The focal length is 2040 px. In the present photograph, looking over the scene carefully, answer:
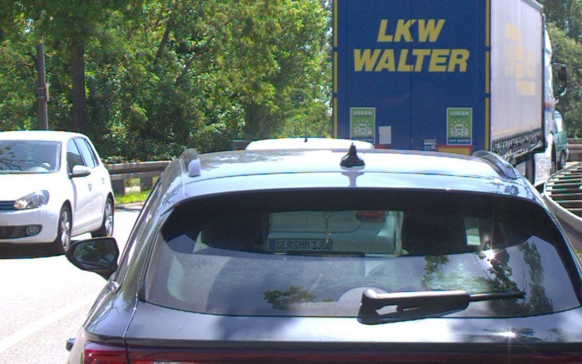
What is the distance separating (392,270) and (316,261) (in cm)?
29

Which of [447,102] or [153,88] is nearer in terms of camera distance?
[447,102]

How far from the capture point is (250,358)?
5036 millimetres

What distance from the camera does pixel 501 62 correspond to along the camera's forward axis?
32044 mm

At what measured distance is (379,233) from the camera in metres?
5.50

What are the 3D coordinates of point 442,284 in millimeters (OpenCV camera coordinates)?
(394, 266, 5359)

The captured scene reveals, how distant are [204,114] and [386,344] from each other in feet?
170

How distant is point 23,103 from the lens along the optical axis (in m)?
59.0

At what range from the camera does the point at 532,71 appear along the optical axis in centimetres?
3695

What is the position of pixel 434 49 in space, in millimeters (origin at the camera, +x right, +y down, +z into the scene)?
(2278, -2087, 32532)

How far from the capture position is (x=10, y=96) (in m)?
52.5

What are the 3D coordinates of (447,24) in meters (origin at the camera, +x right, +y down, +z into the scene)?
(2.48, -2.49, 32.51)

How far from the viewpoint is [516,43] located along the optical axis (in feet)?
110

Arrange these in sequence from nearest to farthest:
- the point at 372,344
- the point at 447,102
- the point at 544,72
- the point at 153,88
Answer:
the point at 372,344 → the point at 447,102 → the point at 544,72 → the point at 153,88

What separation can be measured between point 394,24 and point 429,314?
27568 mm

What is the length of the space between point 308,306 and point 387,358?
0.31 meters

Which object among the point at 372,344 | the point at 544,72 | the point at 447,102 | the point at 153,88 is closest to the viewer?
the point at 372,344

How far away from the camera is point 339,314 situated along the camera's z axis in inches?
206

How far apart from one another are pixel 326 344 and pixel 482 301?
1.31 ft

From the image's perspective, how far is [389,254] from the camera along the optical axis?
5170 mm

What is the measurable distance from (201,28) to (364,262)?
5036 cm
